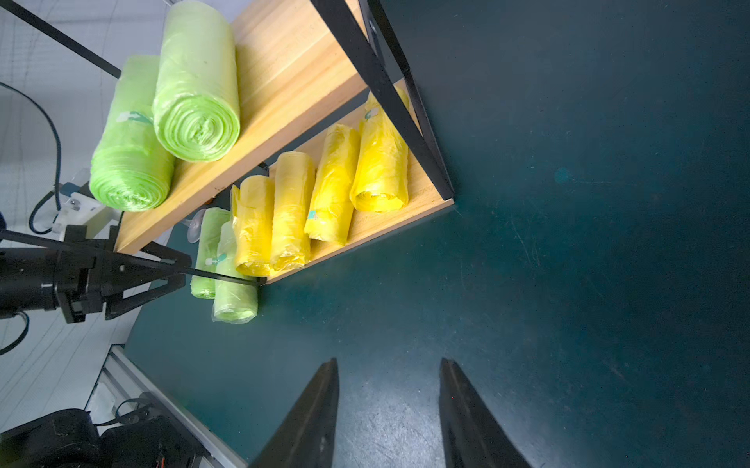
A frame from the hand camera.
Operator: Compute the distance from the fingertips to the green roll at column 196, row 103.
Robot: 18.0 centimetres
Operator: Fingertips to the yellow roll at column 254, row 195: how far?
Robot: 32.8 centimetres
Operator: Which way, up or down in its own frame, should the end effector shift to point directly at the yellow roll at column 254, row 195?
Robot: down
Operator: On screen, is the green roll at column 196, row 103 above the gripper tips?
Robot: yes
